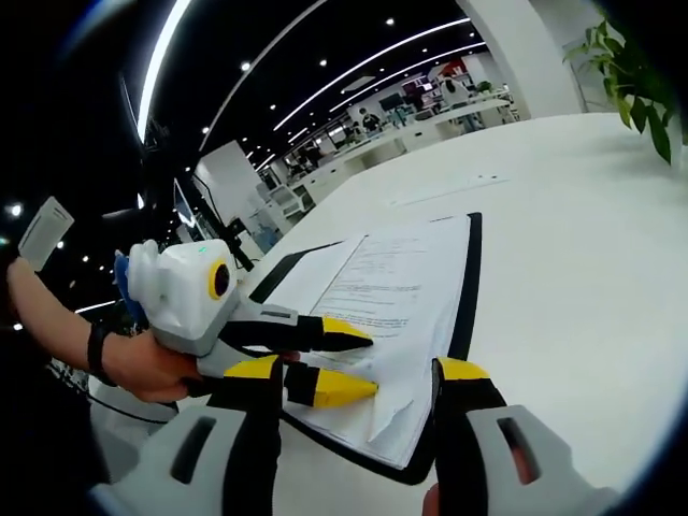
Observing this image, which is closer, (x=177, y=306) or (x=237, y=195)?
(x=177, y=306)

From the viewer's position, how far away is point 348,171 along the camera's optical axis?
257.6 cm

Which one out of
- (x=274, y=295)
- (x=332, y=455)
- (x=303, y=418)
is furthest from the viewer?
(x=274, y=295)

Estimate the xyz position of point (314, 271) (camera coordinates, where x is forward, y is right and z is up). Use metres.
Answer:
(0.402, -0.068, -0.014)

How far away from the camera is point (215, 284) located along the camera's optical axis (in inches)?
5.15

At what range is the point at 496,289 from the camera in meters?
0.178

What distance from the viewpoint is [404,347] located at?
0.573 ft

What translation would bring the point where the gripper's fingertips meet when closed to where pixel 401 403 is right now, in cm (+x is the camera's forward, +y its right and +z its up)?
(0.8, 3.0, -3.5)

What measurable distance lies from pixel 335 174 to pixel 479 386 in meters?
2.756

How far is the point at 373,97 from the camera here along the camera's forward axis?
4.772m

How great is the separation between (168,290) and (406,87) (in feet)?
17.448

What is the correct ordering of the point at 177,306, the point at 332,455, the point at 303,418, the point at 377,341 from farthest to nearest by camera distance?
the point at 377,341 > the point at 303,418 > the point at 332,455 > the point at 177,306

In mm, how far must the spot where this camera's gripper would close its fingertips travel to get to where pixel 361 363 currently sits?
61

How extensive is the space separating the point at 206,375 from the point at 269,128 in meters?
6.026

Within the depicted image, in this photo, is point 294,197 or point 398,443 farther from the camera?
point 294,197

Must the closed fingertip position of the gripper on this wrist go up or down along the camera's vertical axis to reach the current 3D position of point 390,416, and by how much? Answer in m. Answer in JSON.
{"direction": "down", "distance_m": 0.043}

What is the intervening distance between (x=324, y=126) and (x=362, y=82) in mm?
1617

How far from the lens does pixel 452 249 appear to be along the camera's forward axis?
0.809 ft

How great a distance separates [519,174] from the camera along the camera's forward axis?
302 mm

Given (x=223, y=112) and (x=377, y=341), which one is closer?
(x=377, y=341)

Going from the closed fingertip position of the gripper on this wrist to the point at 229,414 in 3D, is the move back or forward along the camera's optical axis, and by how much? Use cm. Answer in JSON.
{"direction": "back", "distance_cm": 7.1}

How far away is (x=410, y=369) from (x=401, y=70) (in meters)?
6.901

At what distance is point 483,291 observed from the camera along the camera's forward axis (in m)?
0.185

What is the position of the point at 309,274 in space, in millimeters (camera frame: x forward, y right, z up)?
(407, -78, -20)

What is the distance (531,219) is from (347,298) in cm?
25.3

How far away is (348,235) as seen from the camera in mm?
469

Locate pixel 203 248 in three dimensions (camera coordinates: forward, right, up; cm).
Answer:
(13.2, -10.2, 1.0)
